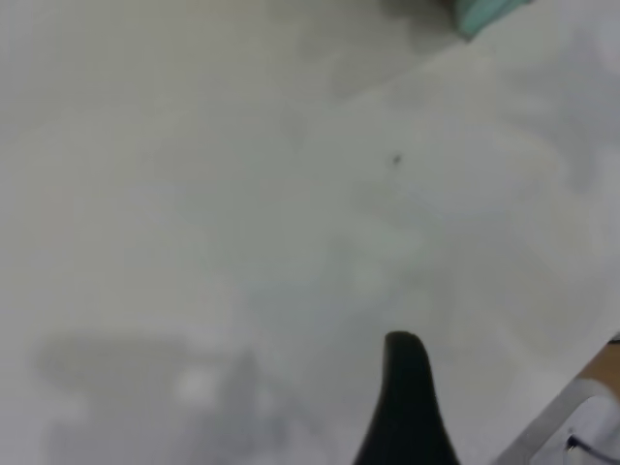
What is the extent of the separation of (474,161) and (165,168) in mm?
257

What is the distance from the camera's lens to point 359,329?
1.509 feet

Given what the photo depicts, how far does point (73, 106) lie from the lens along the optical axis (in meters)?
0.43

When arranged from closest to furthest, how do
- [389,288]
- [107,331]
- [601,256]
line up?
[107,331] < [389,288] < [601,256]

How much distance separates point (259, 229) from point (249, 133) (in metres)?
0.08

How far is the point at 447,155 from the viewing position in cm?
50.5

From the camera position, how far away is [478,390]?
0.48 meters

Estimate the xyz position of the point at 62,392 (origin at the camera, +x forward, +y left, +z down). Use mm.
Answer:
(400, 170, 102)

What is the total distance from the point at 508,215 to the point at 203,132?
0.865 feet

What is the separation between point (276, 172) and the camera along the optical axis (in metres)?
0.46

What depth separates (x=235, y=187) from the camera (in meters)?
0.45

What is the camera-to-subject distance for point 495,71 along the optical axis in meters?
0.53

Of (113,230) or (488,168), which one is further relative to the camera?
(488,168)

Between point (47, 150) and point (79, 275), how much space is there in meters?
0.09

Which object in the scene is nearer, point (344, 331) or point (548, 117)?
point (344, 331)

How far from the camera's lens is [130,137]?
43.9 cm

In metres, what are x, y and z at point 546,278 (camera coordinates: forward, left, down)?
(0.511, -0.197, 0.033)

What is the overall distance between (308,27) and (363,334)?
0.25m

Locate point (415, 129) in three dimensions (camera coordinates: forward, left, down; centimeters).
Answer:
(50.0, -8.3, -9.3)

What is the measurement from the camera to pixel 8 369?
0.39 metres

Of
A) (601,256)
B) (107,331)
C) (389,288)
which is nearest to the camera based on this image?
(107,331)

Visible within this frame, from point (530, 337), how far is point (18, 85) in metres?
0.44

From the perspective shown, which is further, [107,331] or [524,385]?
[524,385]
